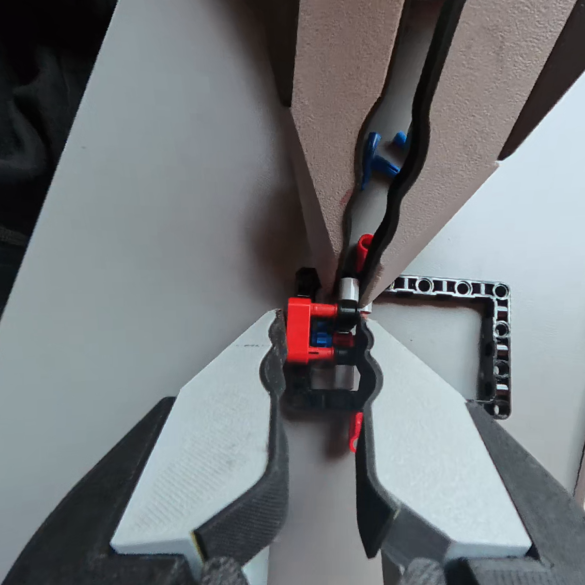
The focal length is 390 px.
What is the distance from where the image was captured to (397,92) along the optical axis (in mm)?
184

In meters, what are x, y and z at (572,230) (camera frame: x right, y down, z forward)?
(0.124, -0.026, 0.168)

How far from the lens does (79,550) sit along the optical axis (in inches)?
2.31

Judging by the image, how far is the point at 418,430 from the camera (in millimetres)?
79

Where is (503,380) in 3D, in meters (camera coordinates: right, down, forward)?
(0.087, 0.037, 0.149)

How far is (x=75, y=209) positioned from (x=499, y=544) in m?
0.18

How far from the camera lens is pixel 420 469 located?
0.07m

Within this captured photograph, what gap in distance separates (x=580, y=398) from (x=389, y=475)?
134 millimetres

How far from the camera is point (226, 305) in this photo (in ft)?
0.54

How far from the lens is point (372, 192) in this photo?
0.17 m

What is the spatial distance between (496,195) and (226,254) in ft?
0.39

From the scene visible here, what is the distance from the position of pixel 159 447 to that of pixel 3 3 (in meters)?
0.21

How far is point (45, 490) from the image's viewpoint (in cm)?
14.9

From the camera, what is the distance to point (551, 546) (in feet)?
0.18

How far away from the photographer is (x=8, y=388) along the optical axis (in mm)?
159

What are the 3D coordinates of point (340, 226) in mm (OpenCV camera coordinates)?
(16, -19, 129)
